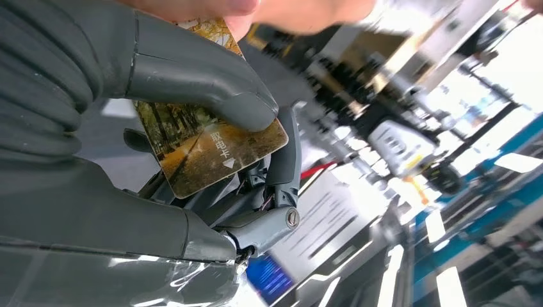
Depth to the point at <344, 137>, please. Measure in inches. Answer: Estimated at 82.5 inches.
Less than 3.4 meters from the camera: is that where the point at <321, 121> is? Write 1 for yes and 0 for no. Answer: 1
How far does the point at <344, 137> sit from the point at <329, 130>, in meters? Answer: Estimated: 0.134 meters.
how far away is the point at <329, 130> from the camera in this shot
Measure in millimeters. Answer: Roughly 2062 millimeters from the viewpoint.
